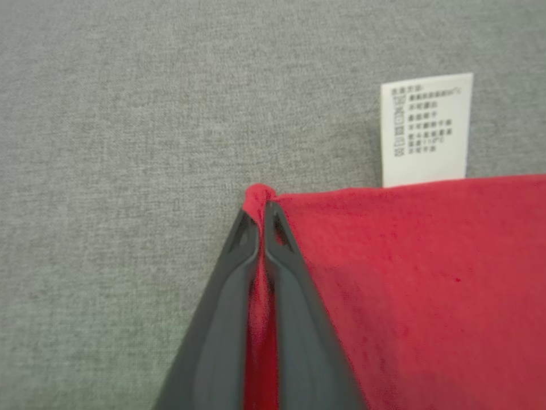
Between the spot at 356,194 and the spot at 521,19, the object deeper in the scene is the spot at 521,19.
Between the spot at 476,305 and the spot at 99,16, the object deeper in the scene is the spot at 99,16.
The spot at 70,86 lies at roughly 11.3 centimeters from the camera.
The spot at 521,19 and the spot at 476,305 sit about 12.7 centimeters from each other.
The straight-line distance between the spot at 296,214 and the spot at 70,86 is 11.3 centimeters.
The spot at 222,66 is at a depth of 11.4 centimeters.
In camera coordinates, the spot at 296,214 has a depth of 9.5 centimeters.
